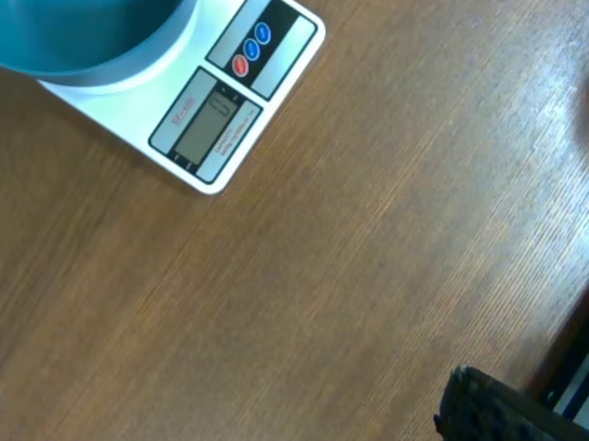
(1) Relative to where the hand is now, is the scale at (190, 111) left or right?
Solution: left
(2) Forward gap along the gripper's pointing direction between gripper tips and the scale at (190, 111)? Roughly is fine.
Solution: 11 inches
